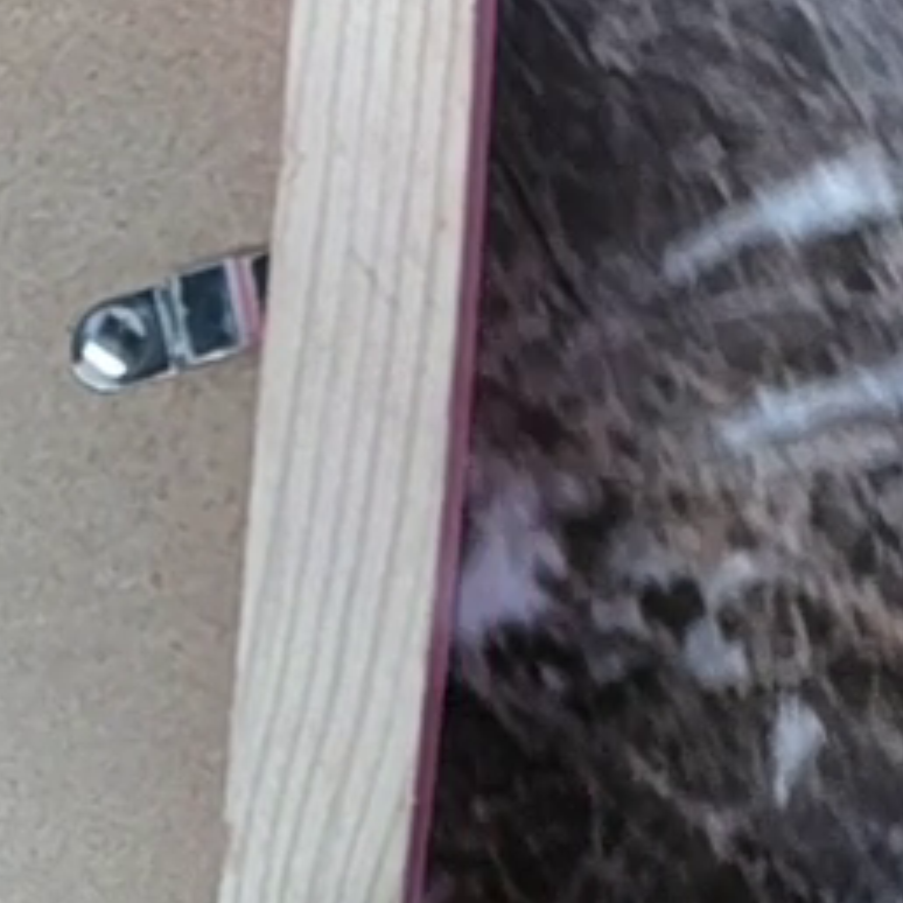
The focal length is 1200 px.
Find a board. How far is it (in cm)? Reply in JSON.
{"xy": [365, 379], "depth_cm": 8.8}
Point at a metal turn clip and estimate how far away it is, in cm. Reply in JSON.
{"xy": [155, 334], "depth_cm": 10.1}
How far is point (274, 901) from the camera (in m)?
0.087
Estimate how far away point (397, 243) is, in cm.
8.9
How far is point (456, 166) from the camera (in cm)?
8.9
